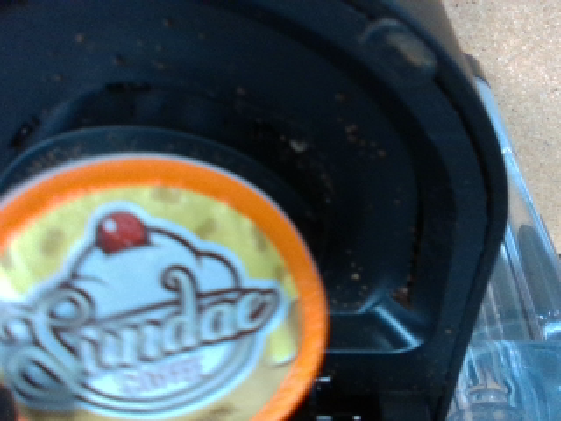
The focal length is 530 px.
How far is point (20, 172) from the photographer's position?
84 millimetres

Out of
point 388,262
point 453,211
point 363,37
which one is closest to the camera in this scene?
point 363,37

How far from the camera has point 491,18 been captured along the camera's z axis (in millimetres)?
346

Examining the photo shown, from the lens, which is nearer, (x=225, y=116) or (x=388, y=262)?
(x=225, y=116)

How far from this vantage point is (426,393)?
0.130 meters

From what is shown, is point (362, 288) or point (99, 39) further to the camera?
point (362, 288)

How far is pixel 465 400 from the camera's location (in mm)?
236

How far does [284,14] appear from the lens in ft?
0.212

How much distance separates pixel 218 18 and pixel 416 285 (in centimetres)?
6.5

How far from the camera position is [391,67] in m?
0.068

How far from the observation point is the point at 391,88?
0.236 ft

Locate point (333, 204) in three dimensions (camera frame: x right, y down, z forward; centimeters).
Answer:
(0.8, -0.1, 9.8)

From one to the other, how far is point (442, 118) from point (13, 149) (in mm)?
71

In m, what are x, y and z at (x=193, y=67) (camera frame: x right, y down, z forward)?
(-0.014, -0.021, 0.080)

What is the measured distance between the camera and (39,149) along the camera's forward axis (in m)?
0.082

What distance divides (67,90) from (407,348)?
0.085 m

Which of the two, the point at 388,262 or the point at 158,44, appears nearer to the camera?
the point at 158,44

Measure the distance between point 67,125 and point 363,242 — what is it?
0.057 metres

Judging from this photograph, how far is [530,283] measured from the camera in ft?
0.819

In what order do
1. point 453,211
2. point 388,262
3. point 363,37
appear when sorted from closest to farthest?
point 363,37 → point 453,211 → point 388,262

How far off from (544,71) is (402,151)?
0.335 meters

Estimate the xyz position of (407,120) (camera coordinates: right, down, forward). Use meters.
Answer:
(0.017, -0.013, 0.077)

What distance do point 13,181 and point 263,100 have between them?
4.2cm
